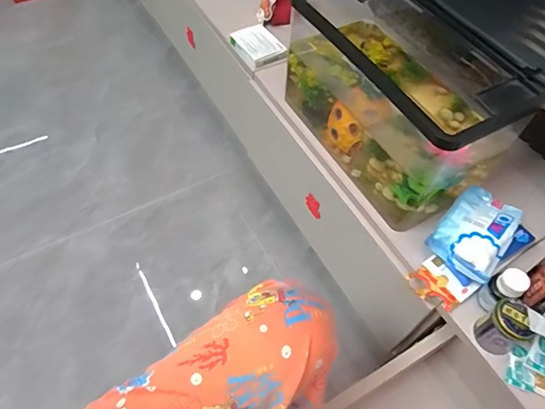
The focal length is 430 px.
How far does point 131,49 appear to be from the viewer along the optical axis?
61.62 inches

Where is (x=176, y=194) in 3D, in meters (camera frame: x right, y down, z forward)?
(-0.242, -0.024, 1.095)

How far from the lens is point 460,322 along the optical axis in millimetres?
576

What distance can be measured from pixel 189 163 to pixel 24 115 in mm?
656

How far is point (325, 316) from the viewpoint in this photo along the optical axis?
421mm

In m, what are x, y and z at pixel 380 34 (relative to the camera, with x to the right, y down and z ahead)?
(0.203, -0.320, 0.812)

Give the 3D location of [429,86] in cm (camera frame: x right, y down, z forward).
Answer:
(27.5, -20.6, 75.6)

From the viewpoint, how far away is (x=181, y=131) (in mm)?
1213

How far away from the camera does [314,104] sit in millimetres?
731

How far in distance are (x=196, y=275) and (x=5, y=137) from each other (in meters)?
0.87

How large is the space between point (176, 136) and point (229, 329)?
877mm

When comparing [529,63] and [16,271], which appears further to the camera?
[16,271]

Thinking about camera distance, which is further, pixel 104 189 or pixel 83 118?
pixel 83 118

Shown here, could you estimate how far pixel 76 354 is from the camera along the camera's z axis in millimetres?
876

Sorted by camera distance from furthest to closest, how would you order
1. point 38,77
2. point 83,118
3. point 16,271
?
point 38,77 > point 83,118 > point 16,271

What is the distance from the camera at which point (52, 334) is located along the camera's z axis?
88.4 cm

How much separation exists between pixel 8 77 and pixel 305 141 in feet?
3.80

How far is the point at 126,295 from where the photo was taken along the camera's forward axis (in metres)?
0.92

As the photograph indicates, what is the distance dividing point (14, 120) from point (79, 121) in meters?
0.33

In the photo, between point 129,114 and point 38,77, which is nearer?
point 129,114

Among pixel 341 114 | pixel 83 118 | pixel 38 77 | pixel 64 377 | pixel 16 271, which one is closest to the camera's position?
pixel 341 114

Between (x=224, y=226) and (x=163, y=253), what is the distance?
0.508 feet

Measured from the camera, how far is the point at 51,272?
970 millimetres
